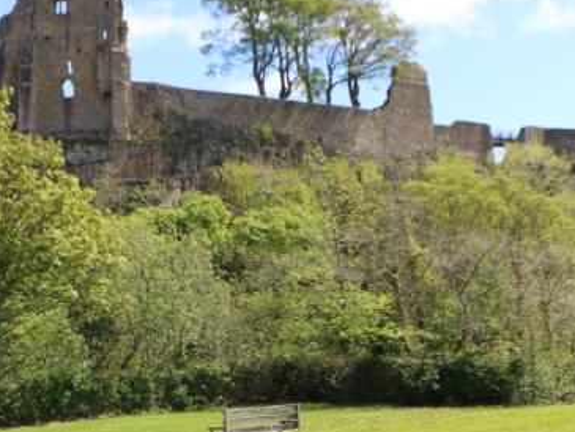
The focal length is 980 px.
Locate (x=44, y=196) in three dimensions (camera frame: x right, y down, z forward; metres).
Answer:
(-6.50, -0.53, 26.26)

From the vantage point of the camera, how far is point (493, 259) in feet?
101

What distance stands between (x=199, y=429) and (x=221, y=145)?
30.7 meters

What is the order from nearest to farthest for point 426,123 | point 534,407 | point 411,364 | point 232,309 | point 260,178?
point 534,407 → point 411,364 → point 232,309 → point 260,178 → point 426,123

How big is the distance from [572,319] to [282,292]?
31.3 ft

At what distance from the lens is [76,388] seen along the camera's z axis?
2725cm

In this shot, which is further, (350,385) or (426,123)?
(426,123)

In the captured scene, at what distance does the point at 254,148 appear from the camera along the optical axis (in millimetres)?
53527

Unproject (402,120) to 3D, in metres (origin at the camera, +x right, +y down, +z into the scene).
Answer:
(7.47, -6.21, 64.01)

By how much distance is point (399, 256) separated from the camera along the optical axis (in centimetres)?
3176

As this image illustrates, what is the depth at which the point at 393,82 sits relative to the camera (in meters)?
64.7

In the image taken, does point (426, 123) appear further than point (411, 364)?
Yes

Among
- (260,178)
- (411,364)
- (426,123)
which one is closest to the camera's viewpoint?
(411,364)

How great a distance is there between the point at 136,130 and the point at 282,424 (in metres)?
35.8

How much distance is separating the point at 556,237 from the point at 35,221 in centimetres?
1893

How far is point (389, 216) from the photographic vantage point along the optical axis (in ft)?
113

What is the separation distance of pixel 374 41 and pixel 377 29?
0.98 m

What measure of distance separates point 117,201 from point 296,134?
540 inches

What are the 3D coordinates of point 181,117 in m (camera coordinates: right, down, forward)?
(-5.91, -5.51, 54.81)

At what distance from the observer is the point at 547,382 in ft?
84.5

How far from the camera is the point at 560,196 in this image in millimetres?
42976

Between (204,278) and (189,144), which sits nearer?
(204,278)

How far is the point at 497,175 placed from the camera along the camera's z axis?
41.5 meters
